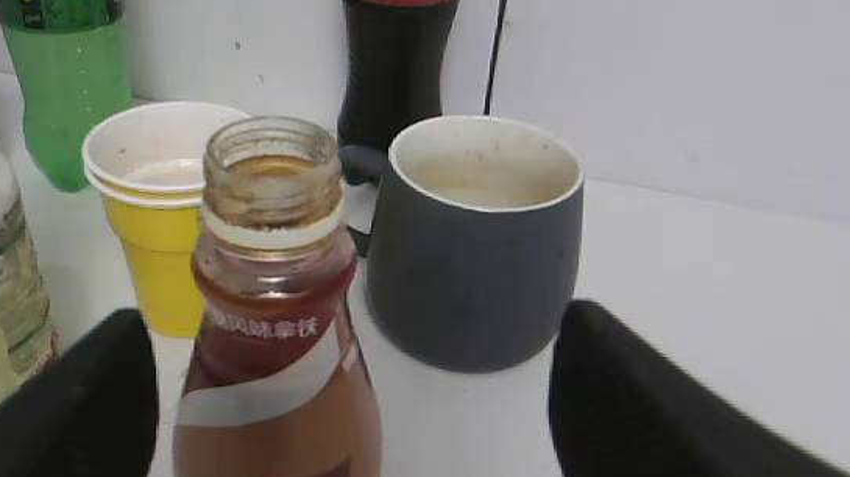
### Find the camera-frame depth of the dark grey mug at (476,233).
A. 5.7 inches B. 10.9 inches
B

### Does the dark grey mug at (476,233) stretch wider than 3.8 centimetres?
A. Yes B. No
A

